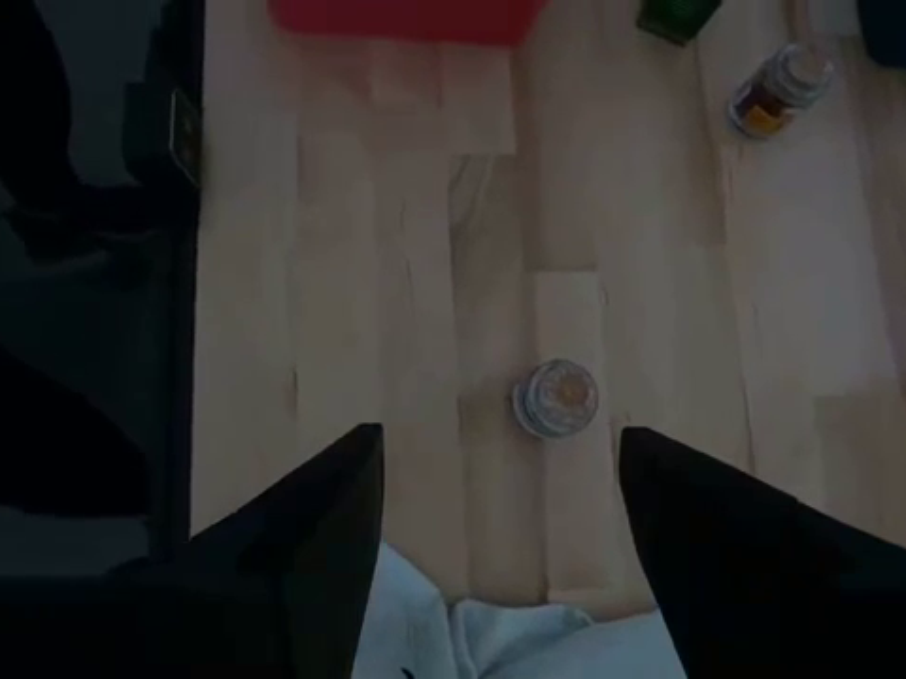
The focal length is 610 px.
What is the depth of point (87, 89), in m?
0.36
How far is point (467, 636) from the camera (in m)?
0.32
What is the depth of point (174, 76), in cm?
36.8
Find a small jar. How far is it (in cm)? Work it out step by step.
Position in the image: (784, 87)
Edges: (758, 69), (800, 111)
Size in pixels = sqrt((800 - 758)**2 + (111 - 69)**2) = 59 px
Actual size ~ 3.7 cm
Depth = focal length * actual size / size in pixels = 610 * 3.7 / 59 = 38.3 cm
